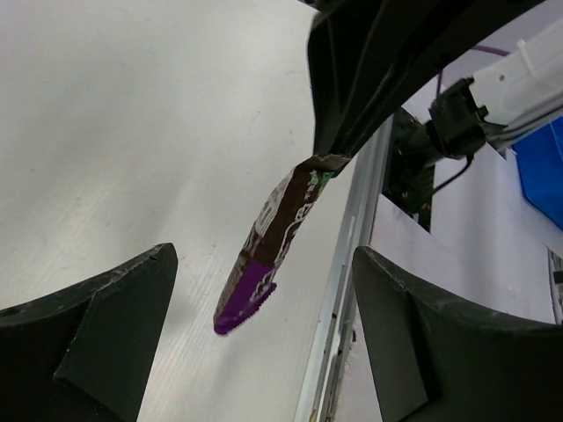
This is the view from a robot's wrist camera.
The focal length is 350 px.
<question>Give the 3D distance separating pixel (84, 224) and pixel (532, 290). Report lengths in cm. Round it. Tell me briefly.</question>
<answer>About 75cm, straight-line.</answer>
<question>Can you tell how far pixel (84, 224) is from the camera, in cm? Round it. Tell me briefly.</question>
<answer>28cm, roughly.</answer>
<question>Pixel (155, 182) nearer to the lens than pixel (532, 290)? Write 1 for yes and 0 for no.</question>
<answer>1</answer>
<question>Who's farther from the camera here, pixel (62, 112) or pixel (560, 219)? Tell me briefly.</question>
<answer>I think pixel (560, 219).</answer>
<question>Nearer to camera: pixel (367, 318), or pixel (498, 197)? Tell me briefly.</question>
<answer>Closer: pixel (367, 318)</answer>
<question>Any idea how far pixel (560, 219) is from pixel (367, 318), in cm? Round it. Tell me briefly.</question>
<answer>Around 94cm.</answer>
